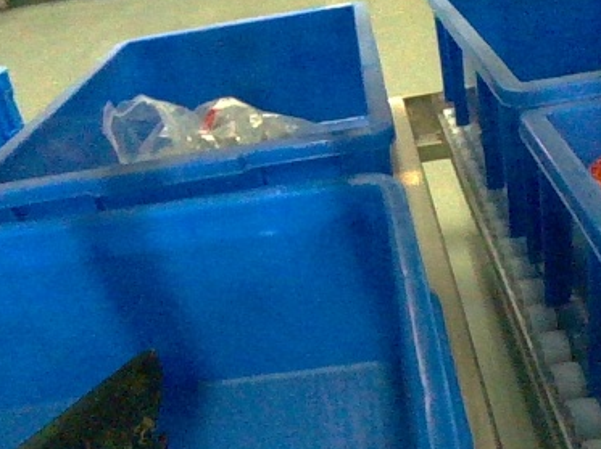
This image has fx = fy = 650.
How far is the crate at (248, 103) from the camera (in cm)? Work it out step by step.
Physical span ≈ 35.9 cm
Endpoints: (20, 134), (384, 85)
Apparent span = √((384 − 20)² + (134 − 85)²) = 367 px
Depth = focal length × physical span ÷ apparent span = 650 × 35.9 ÷ 367 = 63.6 cm
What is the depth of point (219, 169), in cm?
49.4
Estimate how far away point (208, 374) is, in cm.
49.0
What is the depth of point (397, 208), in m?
0.39
